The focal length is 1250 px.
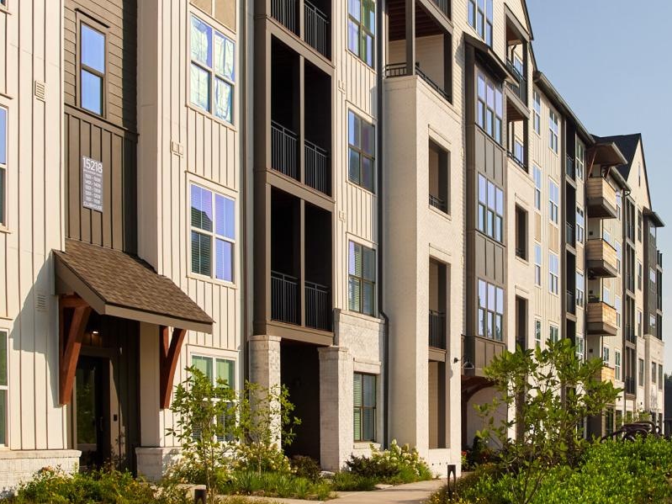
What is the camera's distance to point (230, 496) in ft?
62.7

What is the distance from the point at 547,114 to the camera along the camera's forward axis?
4834 centimetres

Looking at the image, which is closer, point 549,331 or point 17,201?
point 17,201

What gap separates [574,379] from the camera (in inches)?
514

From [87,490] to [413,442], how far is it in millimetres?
14497

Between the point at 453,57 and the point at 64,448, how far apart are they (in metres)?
19.2

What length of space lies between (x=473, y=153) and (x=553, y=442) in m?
23.0

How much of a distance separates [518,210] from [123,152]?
950 inches

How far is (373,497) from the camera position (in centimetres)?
2143

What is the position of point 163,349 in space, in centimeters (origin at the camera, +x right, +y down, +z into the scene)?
(-285, 162, 2101)

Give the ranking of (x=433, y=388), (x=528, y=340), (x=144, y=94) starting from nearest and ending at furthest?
(x=144, y=94)
(x=433, y=388)
(x=528, y=340)

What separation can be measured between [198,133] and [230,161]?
1303 millimetres

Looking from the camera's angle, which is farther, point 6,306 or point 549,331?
point 549,331

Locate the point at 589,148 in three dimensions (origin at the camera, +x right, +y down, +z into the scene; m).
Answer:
(11.77, -4.79, 57.42)

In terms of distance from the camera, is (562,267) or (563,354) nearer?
(563,354)

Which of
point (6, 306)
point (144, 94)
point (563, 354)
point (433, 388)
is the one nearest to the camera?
point (563, 354)

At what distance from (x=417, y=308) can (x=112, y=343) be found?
11085 millimetres

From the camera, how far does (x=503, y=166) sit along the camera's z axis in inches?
1520

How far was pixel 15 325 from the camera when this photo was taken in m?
17.4

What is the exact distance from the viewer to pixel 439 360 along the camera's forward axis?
32704 millimetres

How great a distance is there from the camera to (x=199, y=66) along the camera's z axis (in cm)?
2240

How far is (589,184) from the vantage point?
187ft

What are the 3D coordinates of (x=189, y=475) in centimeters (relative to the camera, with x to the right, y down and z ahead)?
(-231, 355, 2010)
